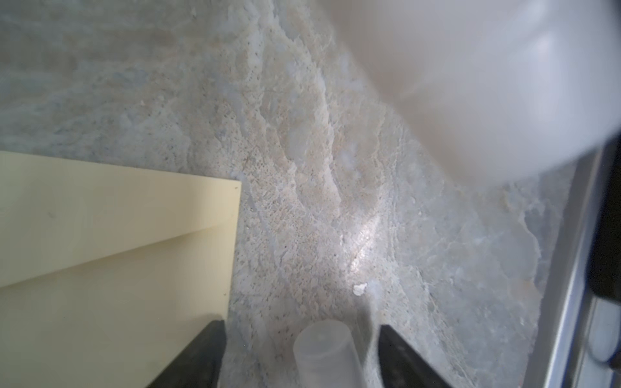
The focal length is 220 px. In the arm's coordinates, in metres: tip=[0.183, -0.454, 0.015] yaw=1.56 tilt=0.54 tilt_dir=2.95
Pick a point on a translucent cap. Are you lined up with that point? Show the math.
Translucent cap: pixel (322, 350)
Where the gripper would land: (295, 321)
Gap right in the image: about 0.011 m
Gap up in the image: about -0.010 m
Image right, in the arm's axes = (cos(yaw), sin(yaw)) = (cos(1.56), sin(1.56)) = (0.011, 1.000)
Image up, in the arm's axes = (-sin(yaw), cos(yaw)) = (-1.000, 0.011)
Move = gap right * image right + gap up * image up = 0.011 * (0.011, 1.000) + (-0.010) * (-1.000, 0.011) = (0.010, 0.011) m
Target = tip + move = (0.183, -0.454) + (0.010, 0.011) = (0.193, -0.443) m
Length of the move = sqrt(0.010^2 + 0.011^2) = 0.015 m
Lined up (within 0.02 m)? 0.015 < 0.02, so yes
